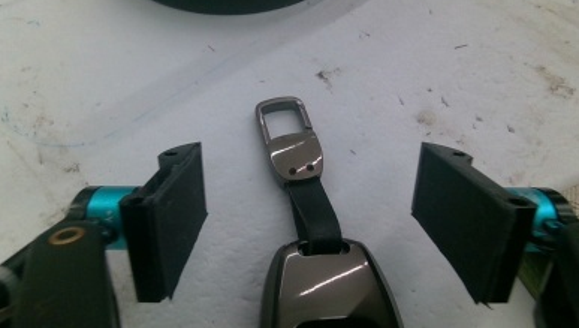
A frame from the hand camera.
Q1. Camera distance of the key fob at (328,283)? (Unit: cm)
A1. 9.2 centimetres

Q2. Give me the range from the camera to pixel (132,150). (Unit: cm)
A2. 13.1 centimetres

Q3. Tell me if pixel (478,211) is farther away than pixel (41,77). Answer yes or no.
A3. no

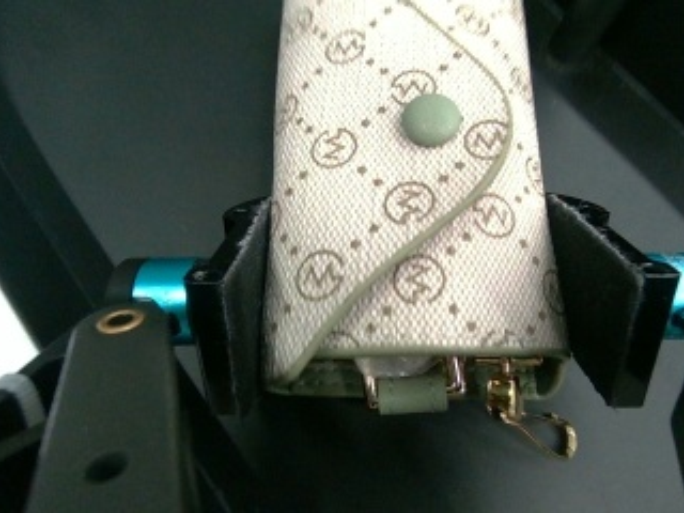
Q4. Camera distance of the pouch at (402,182)? (Unit: cm)
A4. 8.4 centimetres

Q5. Give me the range from the camera to pixel (383,428). (Unit: cm)
A5. 10.1 centimetres

Q6. Tell me if pixel (33,48) is farther away than pixel (383,475). Answer yes or no.
A6. yes

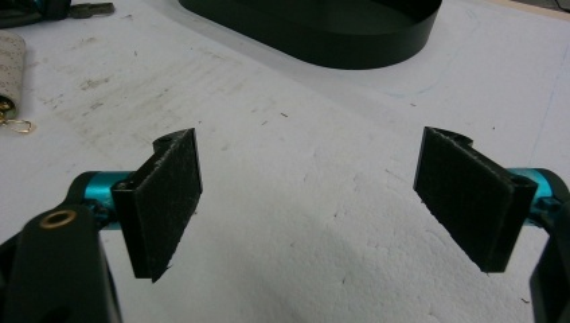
Q7. Camera distance of pixel (467,49)? (Unit: cm)
A7. 24.7 centimetres

Q8. Give me the range from the camera to pixel (554,58). (Unit: cm)
A8. 23.3 centimetres

Q9. Tell me if pixel (494,308) is farther away than pixel (460,67). Answer yes or no.
A9. no

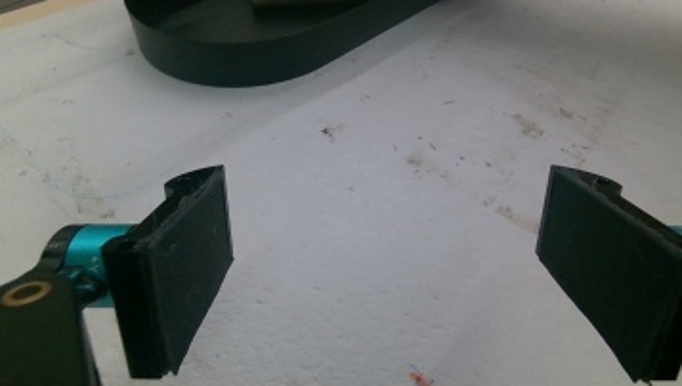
Q10. Camera distance of pixel (591,79)? (Unit: cm)
A10. 27.6 centimetres

Q11. Give me the range from the camera to pixel (530,58). (Unit: cm)
A11. 29.3 centimetres

Q12. Tell me if pixel (0,180) is farther away than pixel (648,140). Answer yes or no.
A12. no

